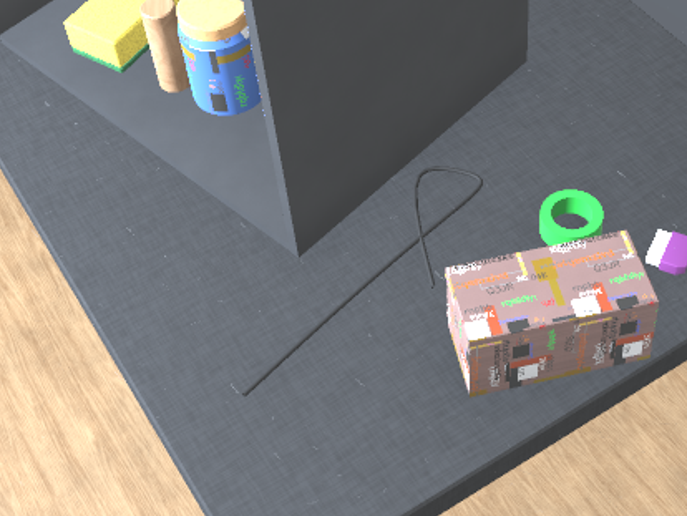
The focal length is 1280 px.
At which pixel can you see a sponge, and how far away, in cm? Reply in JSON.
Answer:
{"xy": [118, 19], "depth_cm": 111.8}

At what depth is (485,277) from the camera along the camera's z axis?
880 millimetres

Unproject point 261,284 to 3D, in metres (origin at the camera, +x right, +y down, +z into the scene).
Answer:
(-0.063, 0.020, 0.982)

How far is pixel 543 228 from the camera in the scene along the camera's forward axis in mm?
975

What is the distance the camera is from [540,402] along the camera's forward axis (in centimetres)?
89.7

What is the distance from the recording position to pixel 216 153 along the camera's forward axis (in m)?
1.06

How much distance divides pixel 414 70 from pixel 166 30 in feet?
0.72

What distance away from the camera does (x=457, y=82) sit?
103.5cm

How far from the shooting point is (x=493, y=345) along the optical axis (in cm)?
85.9

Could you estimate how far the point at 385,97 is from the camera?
0.96 metres

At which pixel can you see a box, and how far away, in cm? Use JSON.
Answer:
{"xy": [550, 312], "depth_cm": 85.7}

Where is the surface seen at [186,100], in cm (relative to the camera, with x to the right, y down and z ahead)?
(-13.5, -13.6, 110.0)

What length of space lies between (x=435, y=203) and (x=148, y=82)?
0.29 m

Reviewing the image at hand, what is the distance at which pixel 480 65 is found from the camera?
1049mm
